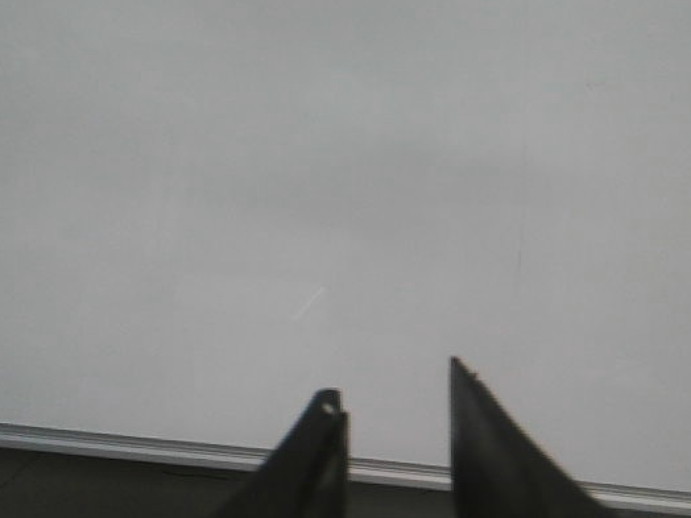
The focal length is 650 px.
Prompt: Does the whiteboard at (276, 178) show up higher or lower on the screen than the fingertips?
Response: higher

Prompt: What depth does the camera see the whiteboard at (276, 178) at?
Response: 13.3 in

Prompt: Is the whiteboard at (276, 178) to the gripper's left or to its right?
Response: left

